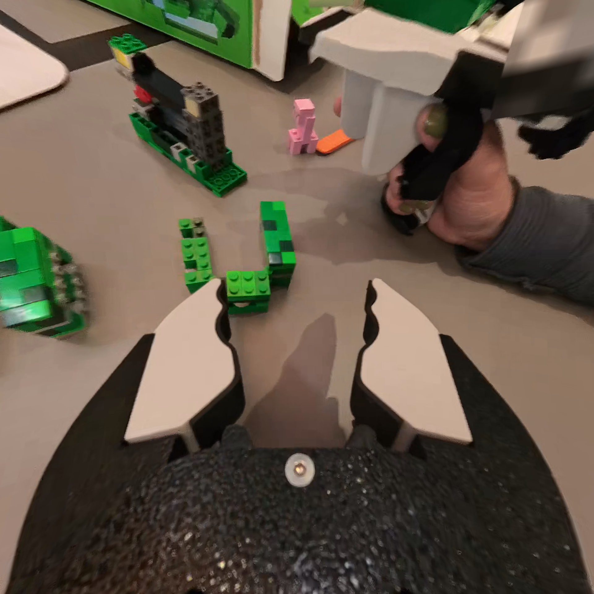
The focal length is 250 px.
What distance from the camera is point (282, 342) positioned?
0.158 metres

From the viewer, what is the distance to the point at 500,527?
0.045 metres

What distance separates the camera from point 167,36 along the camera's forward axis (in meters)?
0.279

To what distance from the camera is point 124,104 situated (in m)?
0.223

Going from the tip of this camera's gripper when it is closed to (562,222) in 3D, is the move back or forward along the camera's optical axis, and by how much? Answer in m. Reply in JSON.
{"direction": "forward", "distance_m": 0.028}

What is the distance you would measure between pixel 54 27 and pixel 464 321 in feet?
1.560

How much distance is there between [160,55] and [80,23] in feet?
0.296

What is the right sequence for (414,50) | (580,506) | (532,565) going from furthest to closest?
(580,506) > (414,50) > (532,565)

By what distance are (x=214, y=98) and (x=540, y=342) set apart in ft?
0.947

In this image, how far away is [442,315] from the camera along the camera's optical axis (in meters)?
0.187

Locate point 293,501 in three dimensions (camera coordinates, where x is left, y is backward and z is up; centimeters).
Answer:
(0.1, -4.5, -3.7)

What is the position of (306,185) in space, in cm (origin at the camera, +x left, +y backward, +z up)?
(-0.9, -22.0, 9.9)

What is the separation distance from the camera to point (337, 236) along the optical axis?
0.202 meters

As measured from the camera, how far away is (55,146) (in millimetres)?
191

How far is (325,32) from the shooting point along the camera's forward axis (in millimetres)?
102

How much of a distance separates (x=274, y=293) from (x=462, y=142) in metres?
0.134

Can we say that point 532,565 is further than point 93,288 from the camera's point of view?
No

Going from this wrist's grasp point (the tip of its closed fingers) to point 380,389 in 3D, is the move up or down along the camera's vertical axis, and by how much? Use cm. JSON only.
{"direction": "down", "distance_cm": 3.5}

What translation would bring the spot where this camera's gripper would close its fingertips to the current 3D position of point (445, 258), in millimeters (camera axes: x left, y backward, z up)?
(-126, -67, 23)

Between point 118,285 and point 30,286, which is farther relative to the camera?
point 118,285

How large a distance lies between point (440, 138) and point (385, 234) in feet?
0.291

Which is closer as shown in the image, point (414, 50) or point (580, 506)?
point (414, 50)

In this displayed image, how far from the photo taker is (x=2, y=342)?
13.2 cm

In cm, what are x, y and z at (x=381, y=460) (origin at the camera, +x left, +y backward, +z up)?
(-1.7, -5.1, -3.3)

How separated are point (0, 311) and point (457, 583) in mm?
174

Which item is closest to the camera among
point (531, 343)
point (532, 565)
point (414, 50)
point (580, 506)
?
point (532, 565)

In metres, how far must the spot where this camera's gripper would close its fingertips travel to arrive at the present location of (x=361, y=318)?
0.060
